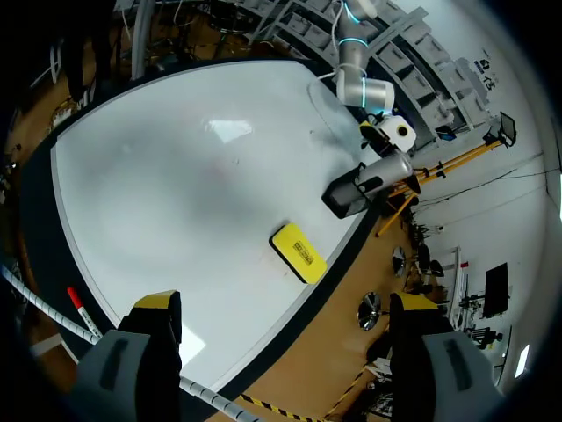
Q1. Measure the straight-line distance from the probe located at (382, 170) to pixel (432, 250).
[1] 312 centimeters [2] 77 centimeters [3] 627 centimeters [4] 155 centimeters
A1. 1

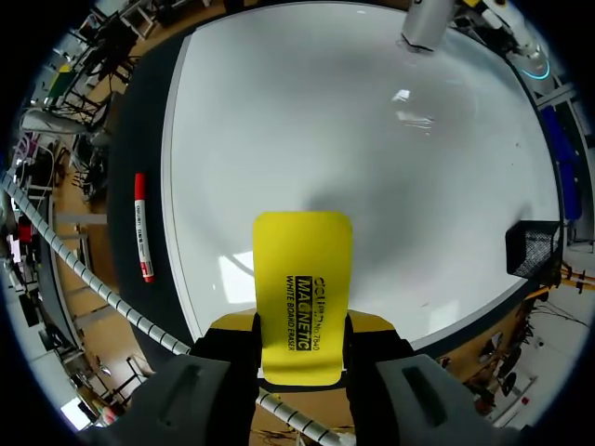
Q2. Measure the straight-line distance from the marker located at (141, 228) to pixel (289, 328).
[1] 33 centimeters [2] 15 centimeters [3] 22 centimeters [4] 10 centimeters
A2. 3

